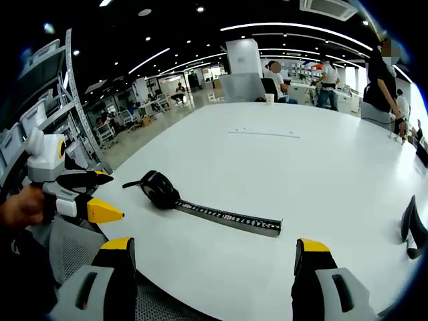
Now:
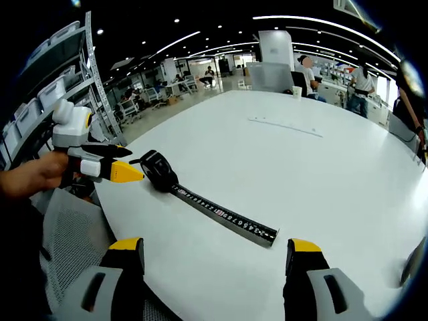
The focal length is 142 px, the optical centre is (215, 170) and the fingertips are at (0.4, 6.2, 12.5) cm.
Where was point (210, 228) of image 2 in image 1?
[219, 231]
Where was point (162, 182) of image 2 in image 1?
[165, 200]
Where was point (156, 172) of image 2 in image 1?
[160, 190]
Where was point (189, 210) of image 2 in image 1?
[197, 221]
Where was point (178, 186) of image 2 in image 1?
[181, 201]
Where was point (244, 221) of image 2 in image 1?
[251, 220]
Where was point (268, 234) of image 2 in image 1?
[274, 225]
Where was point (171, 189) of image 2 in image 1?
[175, 205]
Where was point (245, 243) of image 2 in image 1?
[253, 237]
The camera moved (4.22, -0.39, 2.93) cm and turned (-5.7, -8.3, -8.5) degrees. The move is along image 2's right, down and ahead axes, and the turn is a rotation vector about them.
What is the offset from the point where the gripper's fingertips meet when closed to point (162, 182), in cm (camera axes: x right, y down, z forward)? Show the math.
Same point in image 1: (165, 200)
Lens distortion: small
With the camera's turn undone = (165, 200) rotated by (5.7, 8.3, 8.5) degrees = (185, 179)
Parallax in x = 185 - 162 = 23 px
Pixels from centre = 185 - 215 = -30 px
Depth = (focal length * move right - pixels from centre * move ahead) / parallax = (142 * 4.22 - (-30) * 2.93) / 23 = (599.24 - (-87.9)) / 23 = 687.14 / 23 = 29.9 cm
Right of the camera ~ -11.9 cm
Down from the camera ~ 2.6 cm
From the fingertips = (right, down, depth) - fingertips = (-11.9, 2.6, 29.9) - (0.4, 6.2, 12.5) = (-12.3, -3.6, 17.4) cm
Between the fingers? no
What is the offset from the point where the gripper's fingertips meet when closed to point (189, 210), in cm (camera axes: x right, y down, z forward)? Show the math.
Same point in image 1: (197, 221)
Lens distortion: small
With the camera's turn undone = (197, 221) rotated by (5.7, 8.3, 8.5) degrees = (212, 204)
Parallax in x = 212 - 189 = 23 px
Pixels from centre = 212 - 215 = -3 px
Depth = (focal length * move right - pixels from centre * move ahead) / parallax = (142 * 4.22 - (-3) * 2.93) / 23 = (599.24 - (-8.79)) / 23 = 608.03 / 23 = 26.4 cm
Right of the camera ~ -5.1 cm
Down from the camera ~ 7.8 cm
From the fingertips = (right, down, depth) - fingertips = (-5.1, 7.8, 26.4) - (0.4, 6.2, 12.5) = (-5.5, 1.6, 13.9) cm
Between the fingers? no
